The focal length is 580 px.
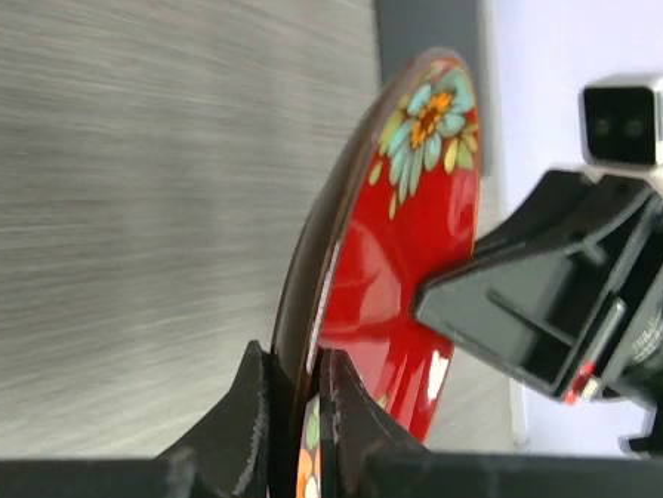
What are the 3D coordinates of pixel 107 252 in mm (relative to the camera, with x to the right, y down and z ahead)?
(-107, 2, 275)

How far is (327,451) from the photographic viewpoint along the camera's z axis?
3.21 inches

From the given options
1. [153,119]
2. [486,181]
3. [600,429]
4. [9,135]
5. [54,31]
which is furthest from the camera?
[600,429]

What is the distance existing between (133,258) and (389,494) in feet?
0.894

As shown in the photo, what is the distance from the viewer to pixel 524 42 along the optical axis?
771 mm

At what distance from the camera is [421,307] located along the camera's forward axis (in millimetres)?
220

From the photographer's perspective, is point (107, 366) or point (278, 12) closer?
point (107, 366)

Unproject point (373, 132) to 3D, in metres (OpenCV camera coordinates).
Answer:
(0.009, -0.025, 0.129)

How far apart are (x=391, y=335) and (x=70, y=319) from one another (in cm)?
14.7

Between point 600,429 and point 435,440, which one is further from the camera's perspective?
point 600,429

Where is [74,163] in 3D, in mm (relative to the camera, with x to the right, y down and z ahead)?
(-118, -39, 264)

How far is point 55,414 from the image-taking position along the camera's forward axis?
247mm

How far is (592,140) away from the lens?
30.7cm

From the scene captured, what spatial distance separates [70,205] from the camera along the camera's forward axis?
261 millimetres

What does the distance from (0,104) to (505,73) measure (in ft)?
2.232

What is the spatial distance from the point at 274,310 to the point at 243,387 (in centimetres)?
25.9

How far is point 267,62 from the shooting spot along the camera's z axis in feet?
1.239

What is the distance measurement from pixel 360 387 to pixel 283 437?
0.018m

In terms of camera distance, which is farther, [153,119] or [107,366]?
[153,119]

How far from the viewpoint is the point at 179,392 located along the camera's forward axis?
0.302 m

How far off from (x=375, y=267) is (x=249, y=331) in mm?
175

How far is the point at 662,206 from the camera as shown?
260 millimetres

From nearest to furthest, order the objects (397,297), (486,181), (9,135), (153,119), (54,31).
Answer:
(397,297), (9,135), (54,31), (153,119), (486,181)
